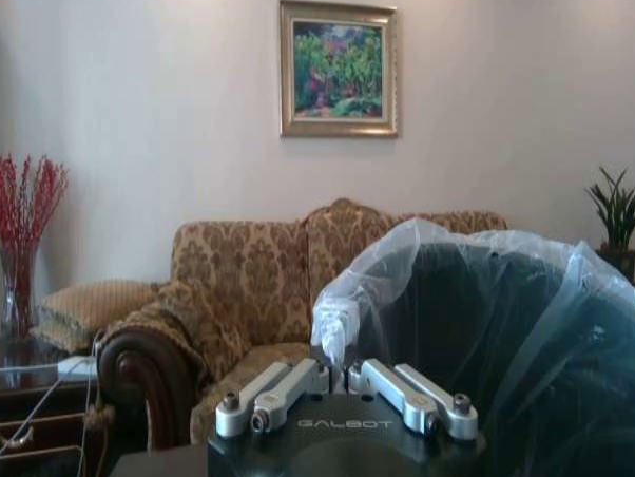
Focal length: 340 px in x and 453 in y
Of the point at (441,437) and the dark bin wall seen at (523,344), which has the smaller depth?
Of the dark bin wall seen at (523,344) and the point at (441,437), the one nearer the lens is the point at (441,437).
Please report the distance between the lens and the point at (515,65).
The distance between the lens and the point at (515,65) is 99.8 in.
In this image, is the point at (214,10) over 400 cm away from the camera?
No.
